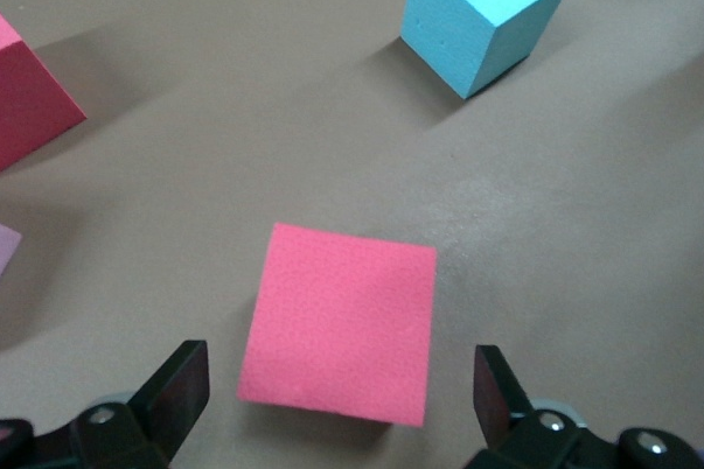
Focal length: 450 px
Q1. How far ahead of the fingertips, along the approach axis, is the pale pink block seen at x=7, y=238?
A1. roughly 4.3 centimeters

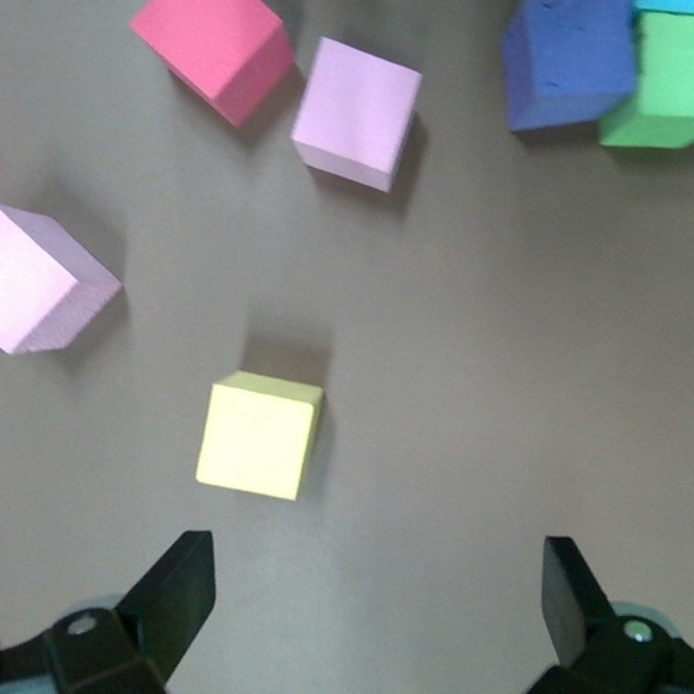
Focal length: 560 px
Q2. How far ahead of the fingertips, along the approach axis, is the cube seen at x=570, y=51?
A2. roughly 18.5 centimeters

